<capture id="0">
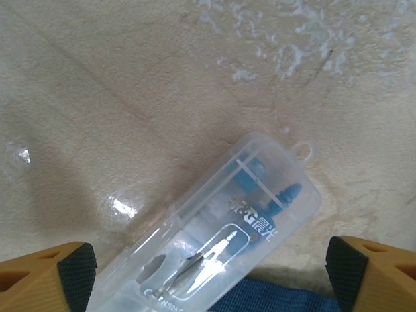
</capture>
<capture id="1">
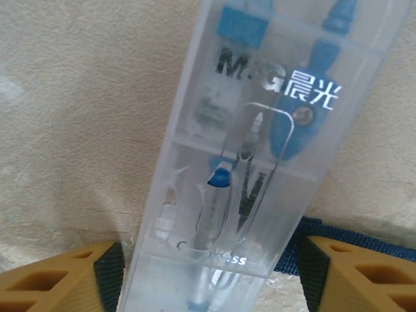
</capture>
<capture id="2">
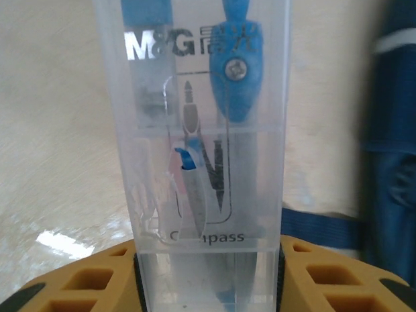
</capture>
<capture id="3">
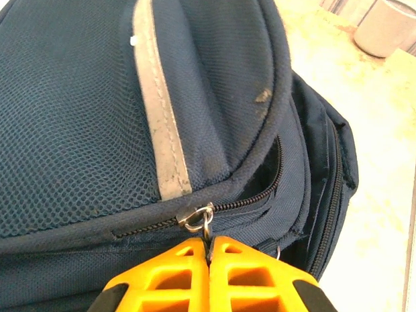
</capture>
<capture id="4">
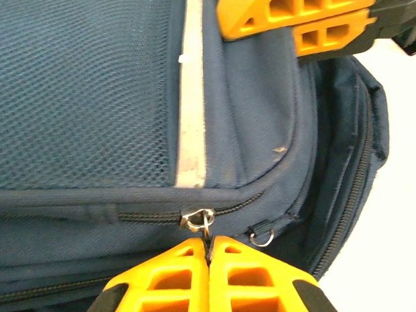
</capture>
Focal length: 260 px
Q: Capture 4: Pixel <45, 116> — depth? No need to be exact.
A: It's 8 cm away.
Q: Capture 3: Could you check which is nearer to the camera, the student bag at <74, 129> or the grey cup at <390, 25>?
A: The student bag, by the look of it.
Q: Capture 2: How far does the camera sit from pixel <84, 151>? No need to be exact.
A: The camera is 16 cm from pixel <84, 151>.
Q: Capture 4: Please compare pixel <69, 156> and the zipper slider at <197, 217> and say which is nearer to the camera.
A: The nearer one is pixel <69, 156>.
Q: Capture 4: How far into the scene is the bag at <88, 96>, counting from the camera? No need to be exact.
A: It's roughly 8 cm from the lens.
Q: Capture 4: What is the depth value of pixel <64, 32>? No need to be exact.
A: 9 cm from the camera.
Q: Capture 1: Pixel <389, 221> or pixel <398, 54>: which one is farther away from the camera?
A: That's pixel <389, 221>.
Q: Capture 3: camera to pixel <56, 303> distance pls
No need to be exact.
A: About 10 cm from the camera.
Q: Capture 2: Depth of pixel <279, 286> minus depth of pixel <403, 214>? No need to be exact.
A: I'd say -10 cm.
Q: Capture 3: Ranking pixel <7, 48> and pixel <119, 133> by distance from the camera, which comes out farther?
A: The more distant is pixel <7, 48>.
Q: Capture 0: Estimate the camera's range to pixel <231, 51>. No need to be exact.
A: Looks like 9 cm.
